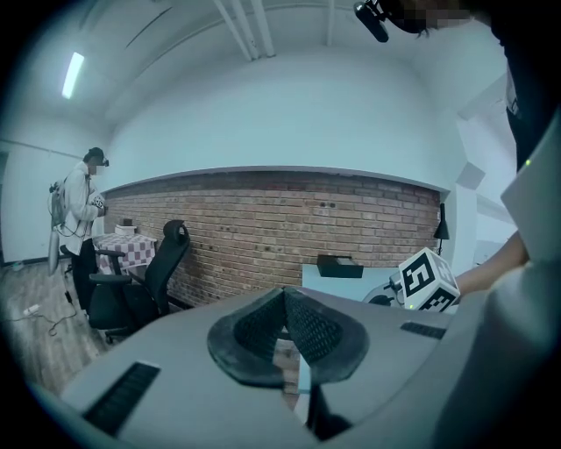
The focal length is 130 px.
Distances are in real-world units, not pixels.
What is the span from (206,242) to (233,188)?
52.8cm

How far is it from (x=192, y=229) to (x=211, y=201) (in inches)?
13.22

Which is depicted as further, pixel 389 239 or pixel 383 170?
pixel 389 239

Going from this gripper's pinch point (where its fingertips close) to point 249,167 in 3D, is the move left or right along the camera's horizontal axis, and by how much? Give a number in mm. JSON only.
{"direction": "left", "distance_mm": 239}

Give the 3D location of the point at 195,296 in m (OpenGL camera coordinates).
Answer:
(-0.890, -0.758, -1.114)

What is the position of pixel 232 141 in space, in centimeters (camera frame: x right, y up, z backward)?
(-37.4, 62.1, -88.4)

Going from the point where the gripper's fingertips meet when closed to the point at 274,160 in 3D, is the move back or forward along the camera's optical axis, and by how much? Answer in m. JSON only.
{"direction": "forward", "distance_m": 0.728}

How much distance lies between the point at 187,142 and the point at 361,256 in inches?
69.79

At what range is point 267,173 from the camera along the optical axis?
985 mm

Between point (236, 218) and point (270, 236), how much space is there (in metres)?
0.312

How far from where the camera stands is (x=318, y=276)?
72.8cm

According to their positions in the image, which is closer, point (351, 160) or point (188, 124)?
point (351, 160)

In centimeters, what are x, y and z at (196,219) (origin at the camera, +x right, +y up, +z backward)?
(-77.4, 3.1, -108.7)

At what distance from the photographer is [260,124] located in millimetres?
850

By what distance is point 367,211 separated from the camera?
2.894 feet

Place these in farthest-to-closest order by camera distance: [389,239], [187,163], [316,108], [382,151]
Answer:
1. [187,163]
2. [389,239]
3. [316,108]
4. [382,151]

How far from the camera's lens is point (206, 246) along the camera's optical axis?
107.4 centimetres

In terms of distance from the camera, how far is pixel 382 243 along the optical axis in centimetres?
86.5

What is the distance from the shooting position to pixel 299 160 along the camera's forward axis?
814 mm

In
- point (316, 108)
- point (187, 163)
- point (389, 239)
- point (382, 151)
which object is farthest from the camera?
point (187, 163)

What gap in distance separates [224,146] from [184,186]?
0.606 metres

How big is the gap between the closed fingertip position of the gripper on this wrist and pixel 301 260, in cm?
88.4

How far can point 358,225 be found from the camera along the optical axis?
0.893m

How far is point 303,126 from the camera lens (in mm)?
805

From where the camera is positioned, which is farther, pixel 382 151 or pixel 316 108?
pixel 316 108

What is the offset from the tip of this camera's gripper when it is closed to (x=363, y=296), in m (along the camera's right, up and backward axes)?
(0.371, -0.291, -0.403)

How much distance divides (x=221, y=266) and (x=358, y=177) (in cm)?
132.2
